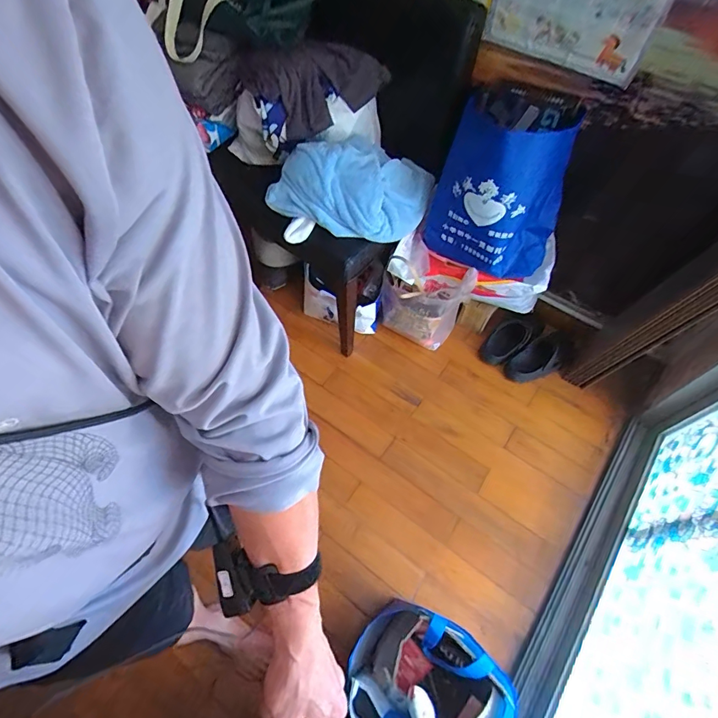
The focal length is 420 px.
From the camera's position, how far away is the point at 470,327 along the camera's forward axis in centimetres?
156.3

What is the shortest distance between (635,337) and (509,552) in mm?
743

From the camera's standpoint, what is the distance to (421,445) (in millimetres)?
1383

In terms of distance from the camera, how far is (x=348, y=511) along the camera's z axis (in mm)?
1283

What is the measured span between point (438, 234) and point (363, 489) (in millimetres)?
794

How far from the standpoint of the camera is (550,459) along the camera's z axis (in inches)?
54.17

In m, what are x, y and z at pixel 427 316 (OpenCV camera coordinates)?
(0.219, -0.136, 1.359)

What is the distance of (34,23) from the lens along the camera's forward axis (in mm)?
143

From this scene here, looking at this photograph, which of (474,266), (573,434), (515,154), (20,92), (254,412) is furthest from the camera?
(573,434)

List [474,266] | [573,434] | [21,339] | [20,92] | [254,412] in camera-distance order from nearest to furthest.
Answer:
[20,92] < [21,339] < [254,412] < [474,266] < [573,434]

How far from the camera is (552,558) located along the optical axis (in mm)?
1221

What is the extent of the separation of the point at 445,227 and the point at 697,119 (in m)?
0.632

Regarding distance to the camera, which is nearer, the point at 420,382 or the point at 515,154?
the point at 515,154

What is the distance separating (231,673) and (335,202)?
1.229 metres

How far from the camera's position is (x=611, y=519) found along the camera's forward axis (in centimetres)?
125.4

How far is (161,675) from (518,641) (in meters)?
0.934

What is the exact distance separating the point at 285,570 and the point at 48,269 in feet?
0.997

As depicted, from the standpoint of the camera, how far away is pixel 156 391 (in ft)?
0.902

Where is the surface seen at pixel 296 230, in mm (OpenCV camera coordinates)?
(-171, -348, 1152)

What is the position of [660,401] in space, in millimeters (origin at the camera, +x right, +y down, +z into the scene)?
(951, 133, 1339)

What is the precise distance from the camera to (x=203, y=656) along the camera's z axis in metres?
1.089

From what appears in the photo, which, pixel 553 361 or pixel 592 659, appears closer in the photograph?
pixel 592 659

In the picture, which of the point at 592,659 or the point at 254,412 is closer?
the point at 254,412
